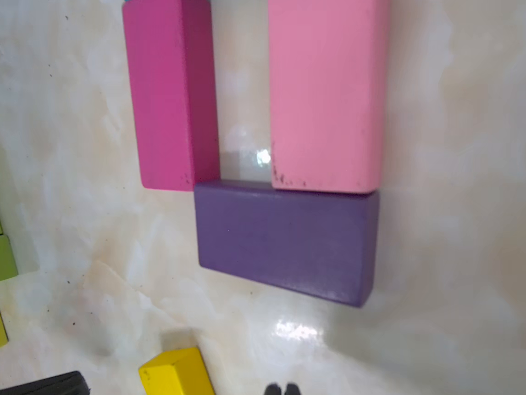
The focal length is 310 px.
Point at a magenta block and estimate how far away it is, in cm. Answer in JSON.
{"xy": [168, 91], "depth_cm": 10.3}
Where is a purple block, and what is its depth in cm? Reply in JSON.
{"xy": [285, 241], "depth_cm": 9.3}
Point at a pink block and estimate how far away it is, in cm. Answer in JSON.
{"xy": [325, 76], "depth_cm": 7.6}
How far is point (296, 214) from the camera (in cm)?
8.9
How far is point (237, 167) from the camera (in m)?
0.113
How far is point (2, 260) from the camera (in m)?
0.224
